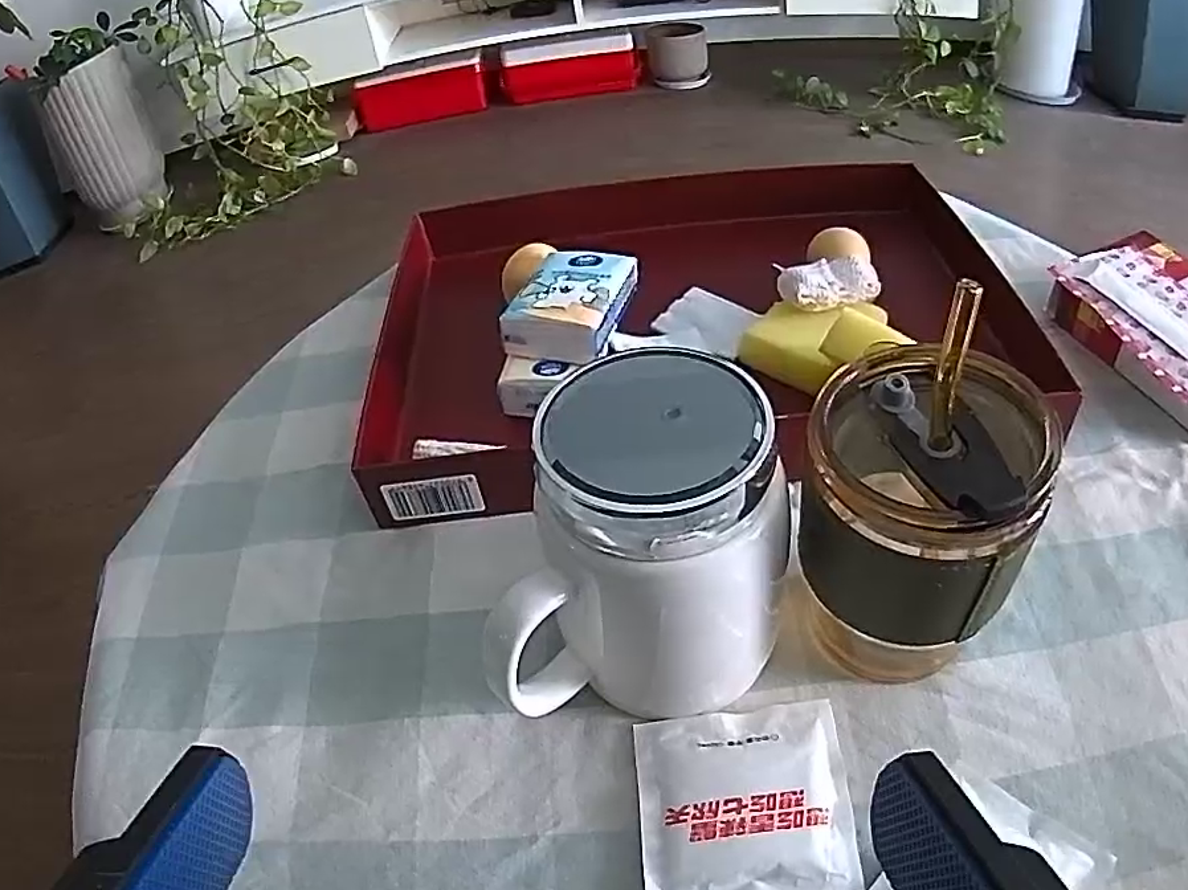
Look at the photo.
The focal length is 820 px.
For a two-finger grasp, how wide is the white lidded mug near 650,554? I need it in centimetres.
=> 8.3 centimetres
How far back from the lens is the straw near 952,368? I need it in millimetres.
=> 224 millimetres
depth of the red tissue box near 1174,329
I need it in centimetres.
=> 34.5 centimetres
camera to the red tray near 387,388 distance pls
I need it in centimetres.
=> 43.3 centimetres
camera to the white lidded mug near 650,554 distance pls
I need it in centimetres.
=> 24.0 centimetres
